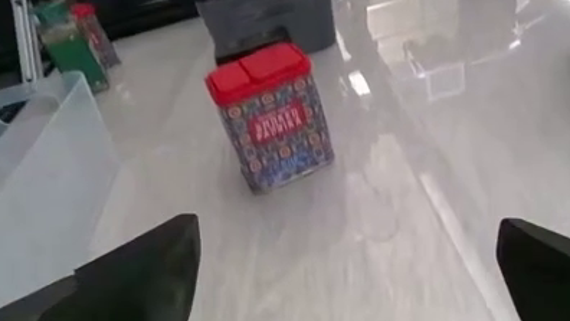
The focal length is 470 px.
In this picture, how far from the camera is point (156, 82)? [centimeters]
I'd estimate 55.3 cm.

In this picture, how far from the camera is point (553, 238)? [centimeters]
I'd estimate 8.8 cm.

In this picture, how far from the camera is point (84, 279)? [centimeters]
I'd estimate 7.4 cm.

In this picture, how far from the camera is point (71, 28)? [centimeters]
I'd estimate 54.4 cm.

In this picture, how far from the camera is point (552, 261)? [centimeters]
I'd estimate 8.4 cm.

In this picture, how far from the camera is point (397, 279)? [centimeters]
I'd estimate 23.6 cm.

